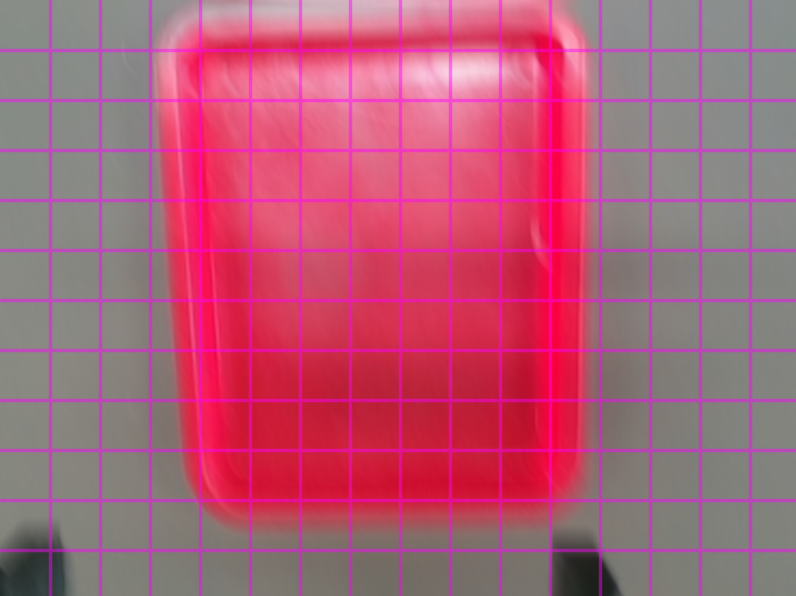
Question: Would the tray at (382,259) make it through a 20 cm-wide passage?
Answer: no

